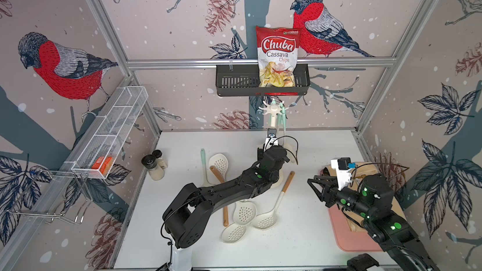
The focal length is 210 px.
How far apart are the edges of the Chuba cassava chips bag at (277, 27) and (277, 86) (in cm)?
23.0
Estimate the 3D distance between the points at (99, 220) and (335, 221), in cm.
93.6
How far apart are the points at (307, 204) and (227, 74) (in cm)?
67.4
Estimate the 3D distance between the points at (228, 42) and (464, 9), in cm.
80.0
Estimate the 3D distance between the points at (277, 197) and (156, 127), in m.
0.795
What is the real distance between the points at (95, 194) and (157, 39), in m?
0.672
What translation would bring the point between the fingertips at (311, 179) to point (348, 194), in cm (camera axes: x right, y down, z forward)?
7.5, 2.8, -10.2
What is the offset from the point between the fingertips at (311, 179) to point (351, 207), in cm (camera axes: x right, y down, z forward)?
7.8, 6.1, -11.3
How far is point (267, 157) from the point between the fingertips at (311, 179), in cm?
18.2
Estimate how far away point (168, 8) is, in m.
0.811
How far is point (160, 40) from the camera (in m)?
0.903
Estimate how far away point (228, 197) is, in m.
0.549
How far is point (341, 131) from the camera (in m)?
1.233
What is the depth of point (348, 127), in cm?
127.6
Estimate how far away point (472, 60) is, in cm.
63.9
